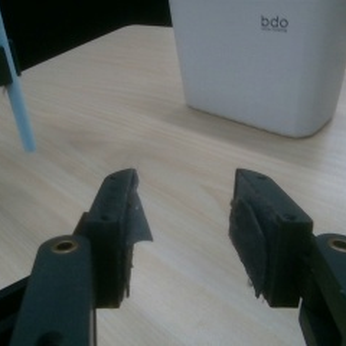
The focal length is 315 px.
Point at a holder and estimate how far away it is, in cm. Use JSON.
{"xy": [265, 59], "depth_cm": 24.1}
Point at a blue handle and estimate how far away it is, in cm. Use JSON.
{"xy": [10, 87], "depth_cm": 19.7}
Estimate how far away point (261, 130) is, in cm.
28.9
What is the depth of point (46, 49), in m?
1.25
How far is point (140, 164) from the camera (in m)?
0.28
